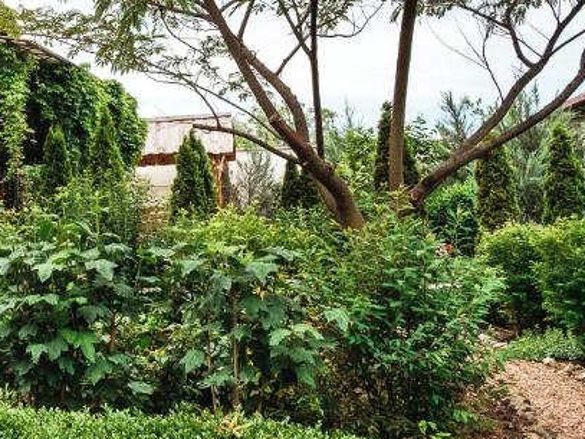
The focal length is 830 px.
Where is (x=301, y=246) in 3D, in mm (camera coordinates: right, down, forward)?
(32, 141, 4748)

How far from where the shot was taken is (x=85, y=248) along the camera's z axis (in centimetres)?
430

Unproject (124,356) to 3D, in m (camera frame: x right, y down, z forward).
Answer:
(-0.83, 0.66, 4.06)

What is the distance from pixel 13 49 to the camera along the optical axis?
11899 mm

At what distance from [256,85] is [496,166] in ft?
25.9

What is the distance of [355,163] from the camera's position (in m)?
10.3

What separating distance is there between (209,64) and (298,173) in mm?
6560

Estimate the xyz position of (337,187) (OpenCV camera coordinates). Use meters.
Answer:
(0.29, -0.24, 6.00)

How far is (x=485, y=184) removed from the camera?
42.7ft

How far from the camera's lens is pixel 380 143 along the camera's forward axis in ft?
44.1

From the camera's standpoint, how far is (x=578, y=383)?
637cm

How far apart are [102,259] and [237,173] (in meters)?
13.6

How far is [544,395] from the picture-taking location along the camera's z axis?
6023mm

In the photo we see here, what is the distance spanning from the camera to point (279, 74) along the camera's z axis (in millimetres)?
6502

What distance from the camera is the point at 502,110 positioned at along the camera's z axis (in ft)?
20.2

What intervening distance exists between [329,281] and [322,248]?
0.31 m

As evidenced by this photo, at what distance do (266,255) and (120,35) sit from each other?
4.32 ft

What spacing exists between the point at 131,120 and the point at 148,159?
3097 mm
